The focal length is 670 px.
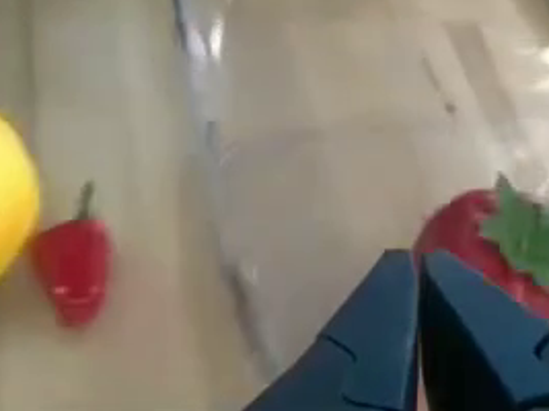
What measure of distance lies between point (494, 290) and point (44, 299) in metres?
0.20

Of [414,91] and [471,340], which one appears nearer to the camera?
[471,340]

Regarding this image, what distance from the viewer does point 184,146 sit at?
0.975 ft

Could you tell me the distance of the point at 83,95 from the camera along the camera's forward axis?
12.06 inches

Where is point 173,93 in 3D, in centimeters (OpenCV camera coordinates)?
(-4.5, -5.2, 31.3)

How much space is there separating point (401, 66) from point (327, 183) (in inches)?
3.52

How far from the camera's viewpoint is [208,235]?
0.901 ft

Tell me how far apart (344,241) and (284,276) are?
0.03 metres

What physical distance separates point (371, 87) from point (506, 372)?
0.28 meters

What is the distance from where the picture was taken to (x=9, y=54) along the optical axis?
0.31 m

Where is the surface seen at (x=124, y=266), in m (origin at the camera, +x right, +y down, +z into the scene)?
(-0.055, 0.022, 0.264)

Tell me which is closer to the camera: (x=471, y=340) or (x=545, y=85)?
(x=471, y=340)

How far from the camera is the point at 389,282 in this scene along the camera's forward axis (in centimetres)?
8.9

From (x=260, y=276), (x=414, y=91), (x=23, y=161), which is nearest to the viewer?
(x=23, y=161)

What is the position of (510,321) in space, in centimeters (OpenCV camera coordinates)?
(2.8, 1.4, 7.6)

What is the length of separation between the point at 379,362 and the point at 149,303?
7.80 inches

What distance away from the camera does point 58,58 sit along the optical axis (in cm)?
31.6

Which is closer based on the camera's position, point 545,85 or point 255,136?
point 255,136

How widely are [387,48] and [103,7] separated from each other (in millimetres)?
145

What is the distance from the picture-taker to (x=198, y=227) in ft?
0.91

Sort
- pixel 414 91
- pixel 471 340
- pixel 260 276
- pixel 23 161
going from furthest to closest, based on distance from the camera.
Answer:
pixel 414 91
pixel 260 276
pixel 23 161
pixel 471 340

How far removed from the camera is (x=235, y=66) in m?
0.33

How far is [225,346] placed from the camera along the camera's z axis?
0.822 feet
